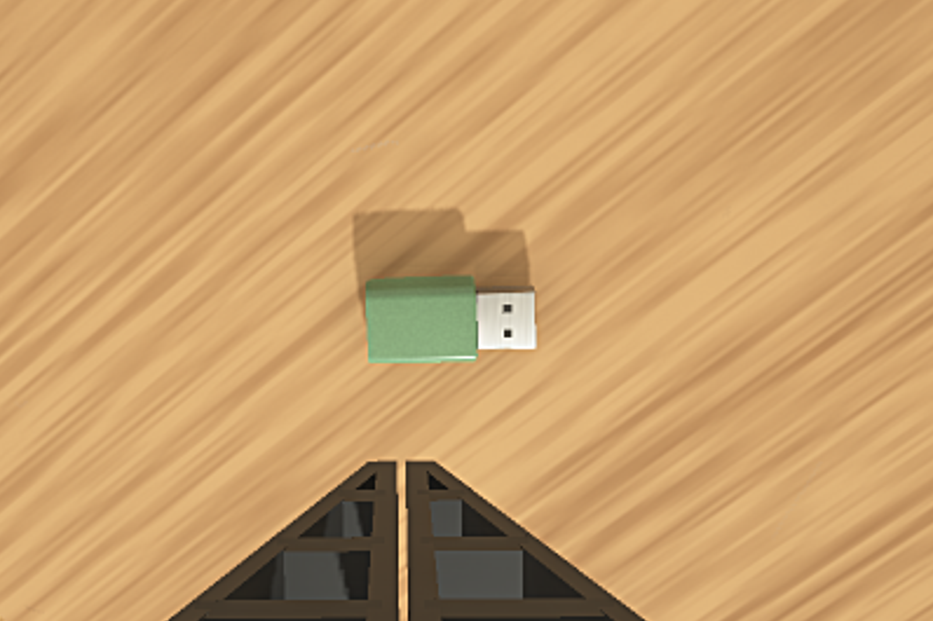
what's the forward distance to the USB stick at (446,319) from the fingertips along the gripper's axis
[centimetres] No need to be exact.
around 9 cm
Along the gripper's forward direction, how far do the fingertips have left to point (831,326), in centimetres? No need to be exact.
around 10 cm
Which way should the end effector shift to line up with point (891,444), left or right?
right
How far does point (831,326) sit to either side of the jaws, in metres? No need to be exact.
right by 0.09 m
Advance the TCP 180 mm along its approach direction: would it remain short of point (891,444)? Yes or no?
no
